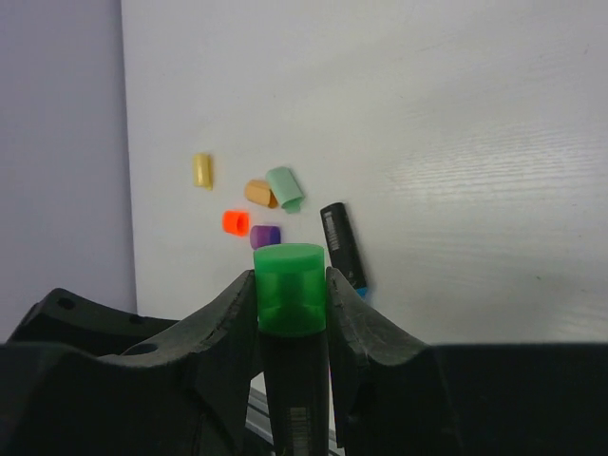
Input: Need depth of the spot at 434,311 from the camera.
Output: Maybe 26.2 cm.
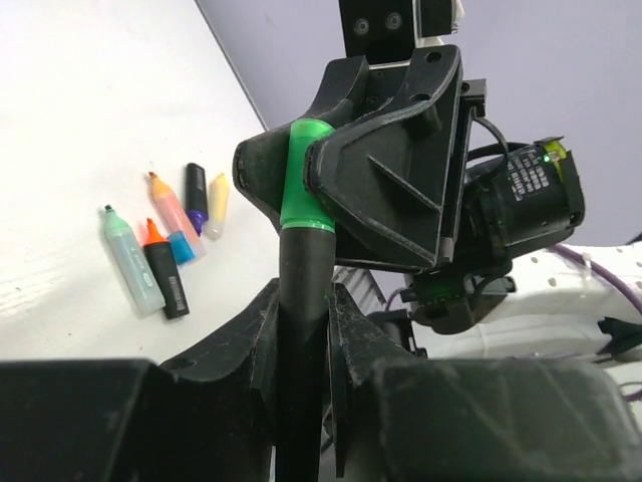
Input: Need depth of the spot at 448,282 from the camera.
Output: Maybe 27.9 cm.
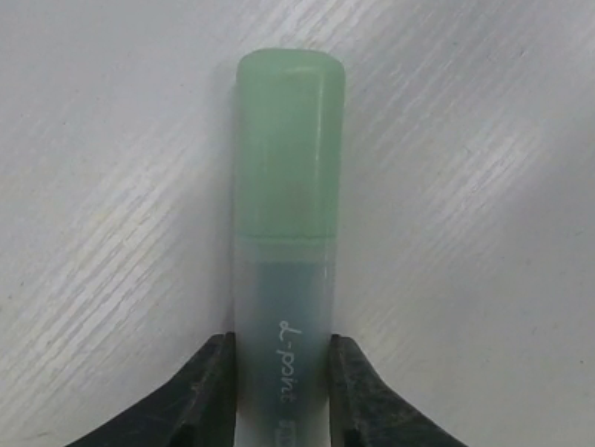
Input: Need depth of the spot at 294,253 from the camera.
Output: Maybe 13.1 cm.
